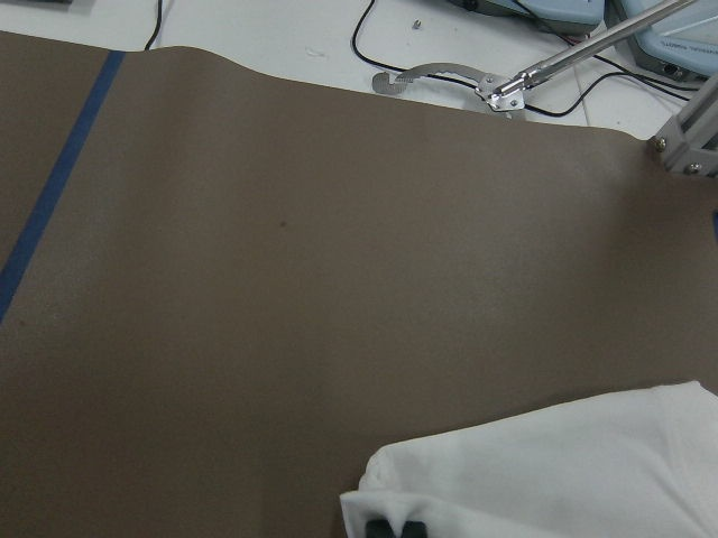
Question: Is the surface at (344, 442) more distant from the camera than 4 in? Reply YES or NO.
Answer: YES.

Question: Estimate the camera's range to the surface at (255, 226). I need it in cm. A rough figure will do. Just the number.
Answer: 28

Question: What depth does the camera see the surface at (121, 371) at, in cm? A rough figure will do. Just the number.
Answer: 23

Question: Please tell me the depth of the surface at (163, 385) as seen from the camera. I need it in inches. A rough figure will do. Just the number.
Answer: 9

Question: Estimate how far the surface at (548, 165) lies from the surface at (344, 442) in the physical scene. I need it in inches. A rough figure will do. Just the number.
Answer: 9

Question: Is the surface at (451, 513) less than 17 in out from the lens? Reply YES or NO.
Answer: YES.

